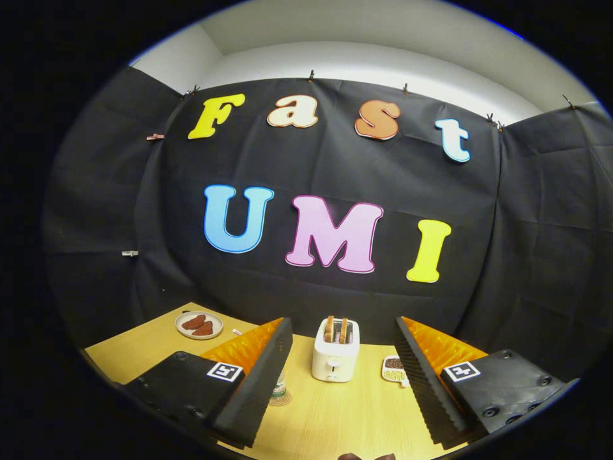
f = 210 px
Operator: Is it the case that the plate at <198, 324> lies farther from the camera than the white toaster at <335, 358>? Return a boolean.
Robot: true
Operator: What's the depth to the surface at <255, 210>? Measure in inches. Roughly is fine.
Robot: 32 inches
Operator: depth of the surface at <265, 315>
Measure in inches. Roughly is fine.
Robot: 32 inches
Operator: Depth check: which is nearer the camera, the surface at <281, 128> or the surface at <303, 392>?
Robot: the surface at <303, 392>
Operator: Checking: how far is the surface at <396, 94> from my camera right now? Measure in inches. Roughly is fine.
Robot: 29 inches
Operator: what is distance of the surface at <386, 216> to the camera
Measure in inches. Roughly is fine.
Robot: 29 inches
